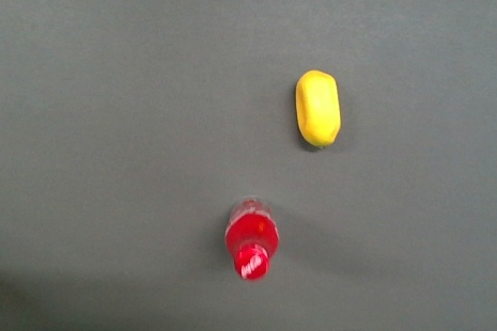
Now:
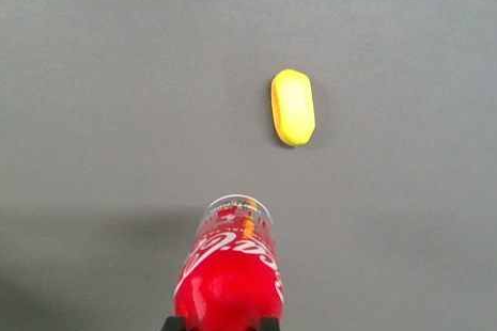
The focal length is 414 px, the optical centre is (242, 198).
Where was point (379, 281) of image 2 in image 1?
[407, 293]
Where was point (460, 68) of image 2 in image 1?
[481, 73]
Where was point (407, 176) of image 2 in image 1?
[433, 181]
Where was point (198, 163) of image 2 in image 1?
[221, 166]
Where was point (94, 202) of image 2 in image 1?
[114, 205]
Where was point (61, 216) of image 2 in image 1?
[79, 220]
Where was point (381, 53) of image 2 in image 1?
[403, 58]
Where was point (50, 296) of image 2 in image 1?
[61, 306]
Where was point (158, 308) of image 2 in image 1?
[175, 320]
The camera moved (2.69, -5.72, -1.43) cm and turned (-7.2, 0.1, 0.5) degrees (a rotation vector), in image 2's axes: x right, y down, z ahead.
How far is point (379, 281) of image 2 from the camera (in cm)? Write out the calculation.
In image 1: (407, 293)
Lens distortion: small
With the camera's turn undone = (407, 293) rotated by (7.2, -0.1, -0.5) degrees = (403, 238)
Shift in y = 238 − 281 = -43 px
Pixels from centre = 238 − 198 = 40 px
Depth = (focal length × move down − pixels from centre × move ahead) / shift = (414 × (-5.72) − 40 × (-1.43)) / (-43) = (-2368.08 − (-57.2)) / (-43) = -2310.88 / (-43) = 53.7 cm
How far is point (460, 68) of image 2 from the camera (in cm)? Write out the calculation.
In image 1: (481, 73)
Lens distortion: small
With the camera's turn undone = (481, 73) rotated by (7.2, -0.1, -0.5) degrees = (490, 12)
Shift in y = 12 − 68 = -56 px
Pixels from centre = 12 − 198 = -186 px
Depth = (focal length × move down − pixels from centre × move ahead) / shift = (414 × (-5.72) − (-186) × (-1.43)) / (-56) = (-2368.08 − 265.98) / (-56) = -2634.06 / (-56) = 47.0 cm
